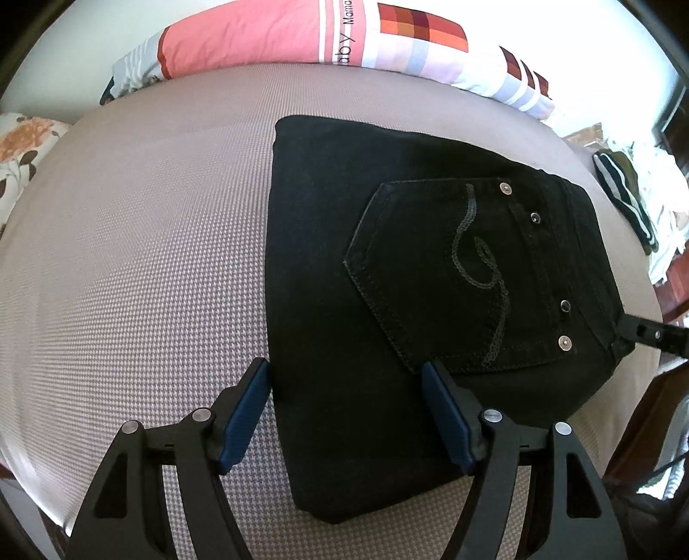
### How far back from the point at (228, 415) is the point at (184, 266) along the optical axis?
A: 13.8 cm B: 6.9 cm
B

### In this photo, does the point at (197, 423) lie less than 5 cm from the point the shot was taken from?
A: Yes B: No
B

### What's the depth to the point at (544, 238)?
A: 62.2 cm B: 29.7 cm C: 6.7 cm D: 14.1 cm
D

